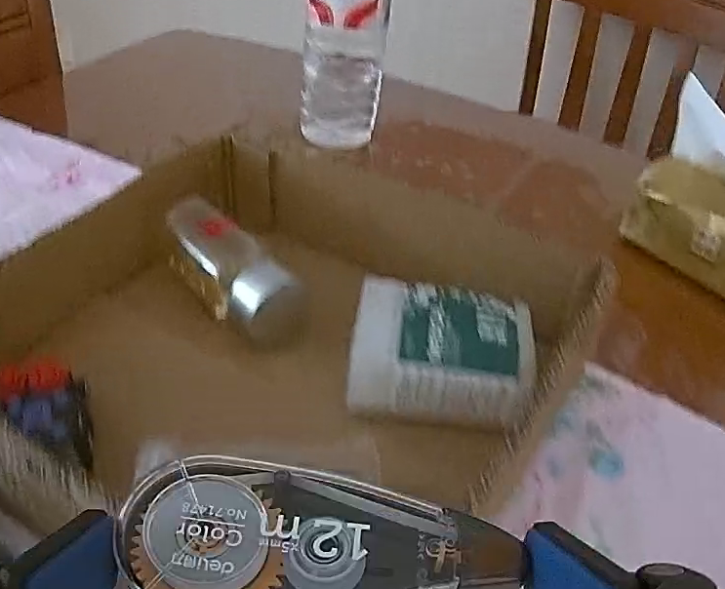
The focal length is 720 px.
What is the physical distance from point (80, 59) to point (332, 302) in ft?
5.93

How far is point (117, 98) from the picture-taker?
2.145 feet

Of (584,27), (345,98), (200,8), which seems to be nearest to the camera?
(345,98)

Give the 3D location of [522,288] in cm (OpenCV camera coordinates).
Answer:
(8.6, -0.4, 38.7)

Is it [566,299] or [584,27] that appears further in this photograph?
[584,27]

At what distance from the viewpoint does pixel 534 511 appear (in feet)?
1.05

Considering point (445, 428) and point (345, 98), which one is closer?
point (445, 428)

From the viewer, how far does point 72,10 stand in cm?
181.0

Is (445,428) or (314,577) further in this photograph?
(445,428)

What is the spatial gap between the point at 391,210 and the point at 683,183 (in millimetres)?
221

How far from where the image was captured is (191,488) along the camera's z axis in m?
0.13

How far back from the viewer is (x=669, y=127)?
3.689 ft

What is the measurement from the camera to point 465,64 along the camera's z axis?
135.0cm

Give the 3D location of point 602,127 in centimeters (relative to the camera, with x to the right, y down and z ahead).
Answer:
(41.9, -29.6, 120.2)

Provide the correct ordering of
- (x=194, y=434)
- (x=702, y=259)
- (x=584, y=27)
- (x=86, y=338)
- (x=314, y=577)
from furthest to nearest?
(x=584, y=27) → (x=702, y=259) → (x=86, y=338) → (x=194, y=434) → (x=314, y=577)

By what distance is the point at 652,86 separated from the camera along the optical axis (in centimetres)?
113.0

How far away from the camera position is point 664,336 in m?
0.43

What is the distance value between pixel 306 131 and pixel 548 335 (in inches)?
11.66

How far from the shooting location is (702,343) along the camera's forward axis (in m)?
0.43

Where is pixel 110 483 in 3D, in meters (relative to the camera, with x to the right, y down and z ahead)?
(-0.111, 0.082, 0.300)

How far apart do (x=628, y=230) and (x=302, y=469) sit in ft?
1.40

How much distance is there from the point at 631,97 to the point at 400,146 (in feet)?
2.39

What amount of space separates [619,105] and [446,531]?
1.17m
